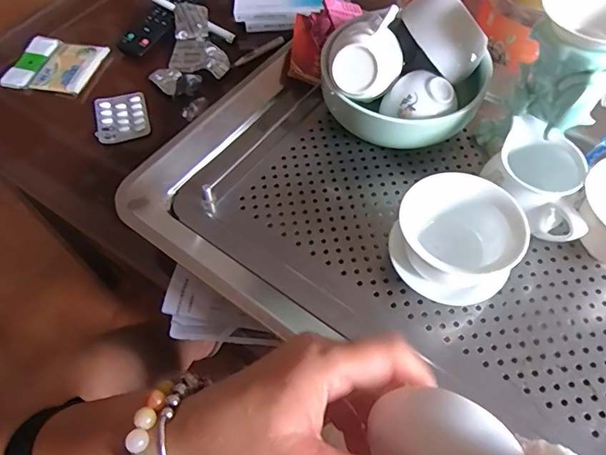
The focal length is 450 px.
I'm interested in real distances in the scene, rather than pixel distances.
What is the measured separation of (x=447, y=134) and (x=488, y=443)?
0.308 meters

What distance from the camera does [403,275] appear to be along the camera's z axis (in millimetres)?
380

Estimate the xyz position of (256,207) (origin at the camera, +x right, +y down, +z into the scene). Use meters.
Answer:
(-0.045, -0.019, 0.438)

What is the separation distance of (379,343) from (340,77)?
279 millimetres

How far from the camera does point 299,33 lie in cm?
54.1

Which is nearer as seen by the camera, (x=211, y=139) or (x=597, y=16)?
(x=597, y=16)

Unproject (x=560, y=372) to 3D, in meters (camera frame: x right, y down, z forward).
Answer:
(0.196, 0.110, 0.345)

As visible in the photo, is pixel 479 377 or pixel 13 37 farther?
pixel 13 37

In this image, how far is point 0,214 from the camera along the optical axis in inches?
44.24

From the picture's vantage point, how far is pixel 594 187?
1.187ft

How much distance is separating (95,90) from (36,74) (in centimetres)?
8.3

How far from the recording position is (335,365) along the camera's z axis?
21.3cm

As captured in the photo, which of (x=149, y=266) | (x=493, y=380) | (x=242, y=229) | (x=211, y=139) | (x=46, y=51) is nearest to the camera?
(x=493, y=380)

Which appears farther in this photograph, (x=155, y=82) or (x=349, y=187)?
(x=155, y=82)

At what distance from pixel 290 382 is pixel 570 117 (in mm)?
296

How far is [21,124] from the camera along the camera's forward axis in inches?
23.58

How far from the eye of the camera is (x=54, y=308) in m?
1.029

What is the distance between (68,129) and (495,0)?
532mm

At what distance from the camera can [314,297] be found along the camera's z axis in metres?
0.392

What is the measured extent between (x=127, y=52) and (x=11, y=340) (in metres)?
0.761

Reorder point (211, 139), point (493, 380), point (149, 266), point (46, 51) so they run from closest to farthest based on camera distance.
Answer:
point (493, 380) < point (211, 139) < point (149, 266) < point (46, 51)

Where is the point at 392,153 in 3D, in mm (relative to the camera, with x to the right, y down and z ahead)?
(93, -77, 473)

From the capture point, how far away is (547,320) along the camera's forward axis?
371 millimetres
